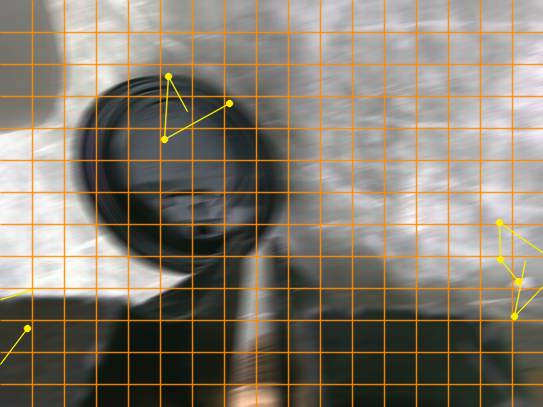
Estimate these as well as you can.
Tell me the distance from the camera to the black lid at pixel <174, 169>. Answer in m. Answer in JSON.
{"value_m": 0.159}
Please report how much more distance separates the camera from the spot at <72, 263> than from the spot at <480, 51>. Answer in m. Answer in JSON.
{"value_m": 0.136}
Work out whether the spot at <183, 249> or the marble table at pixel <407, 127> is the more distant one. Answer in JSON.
{"value": "spot at <183, 249>"}
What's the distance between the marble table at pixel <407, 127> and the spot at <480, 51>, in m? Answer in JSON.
{"value_m": 0.033}
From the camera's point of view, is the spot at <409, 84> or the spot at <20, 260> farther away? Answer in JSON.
{"value": "spot at <20, 260>"}
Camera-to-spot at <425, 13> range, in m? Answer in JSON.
{"value_m": 0.112}
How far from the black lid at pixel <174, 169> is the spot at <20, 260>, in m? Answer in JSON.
{"value_m": 0.204}
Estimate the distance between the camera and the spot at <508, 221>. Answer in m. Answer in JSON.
{"value_m": 0.133}
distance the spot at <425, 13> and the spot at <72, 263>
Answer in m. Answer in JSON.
{"value_m": 0.267}
